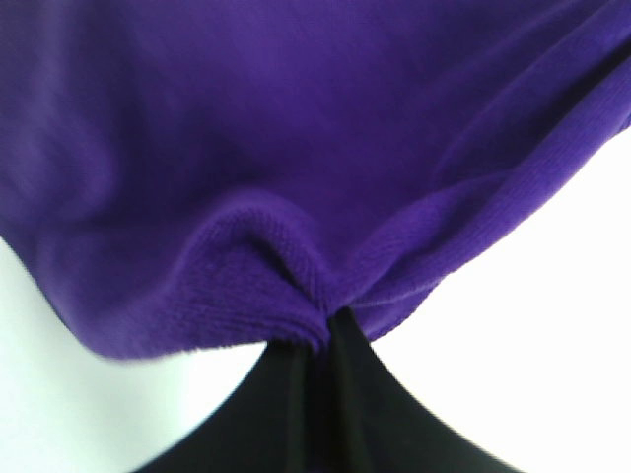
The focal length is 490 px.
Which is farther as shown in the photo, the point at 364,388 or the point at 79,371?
the point at 79,371

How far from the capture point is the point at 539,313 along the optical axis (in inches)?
10.81

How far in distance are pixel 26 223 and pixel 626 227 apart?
0.317m

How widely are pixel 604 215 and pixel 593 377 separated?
9.4cm

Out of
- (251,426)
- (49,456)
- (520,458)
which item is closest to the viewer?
(251,426)

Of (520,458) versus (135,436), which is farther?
(520,458)

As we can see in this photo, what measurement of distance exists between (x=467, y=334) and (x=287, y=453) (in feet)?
0.715

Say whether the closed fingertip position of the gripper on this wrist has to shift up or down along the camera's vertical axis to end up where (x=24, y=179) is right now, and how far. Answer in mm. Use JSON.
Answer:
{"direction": "up", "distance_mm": 46}

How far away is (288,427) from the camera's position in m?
0.070

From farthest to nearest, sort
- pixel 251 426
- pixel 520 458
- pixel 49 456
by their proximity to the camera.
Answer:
pixel 520 458 → pixel 49 456 → pixel 251 426

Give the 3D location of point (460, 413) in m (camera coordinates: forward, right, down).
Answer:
(0.258, 0.078, 0.105)

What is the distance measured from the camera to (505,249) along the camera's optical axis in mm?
269

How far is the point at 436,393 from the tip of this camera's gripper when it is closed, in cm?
16.0

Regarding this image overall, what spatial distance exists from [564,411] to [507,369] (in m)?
0.046

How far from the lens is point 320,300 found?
11.3 centimetres

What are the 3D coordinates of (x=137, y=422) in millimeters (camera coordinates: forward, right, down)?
(217, -78, 92)

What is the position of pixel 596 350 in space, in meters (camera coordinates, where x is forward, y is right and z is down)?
(0.284, 0.164, 0.078)

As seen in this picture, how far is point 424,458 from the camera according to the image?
2.42 inches

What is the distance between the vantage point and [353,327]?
4.10 inches

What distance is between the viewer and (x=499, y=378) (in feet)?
0.871

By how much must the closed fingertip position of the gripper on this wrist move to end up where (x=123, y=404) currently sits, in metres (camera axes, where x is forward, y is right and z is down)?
(0.095, -0.083, 0.052)

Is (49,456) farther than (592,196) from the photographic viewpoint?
No

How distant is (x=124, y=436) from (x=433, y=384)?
15.0cm

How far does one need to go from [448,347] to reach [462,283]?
0.035 metres

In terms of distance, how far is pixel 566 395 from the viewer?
27.8 centimetres

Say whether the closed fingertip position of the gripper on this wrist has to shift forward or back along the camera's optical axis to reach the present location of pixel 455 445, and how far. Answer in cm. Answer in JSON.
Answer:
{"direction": "back", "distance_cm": 5.6}

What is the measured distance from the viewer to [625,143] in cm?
29.2
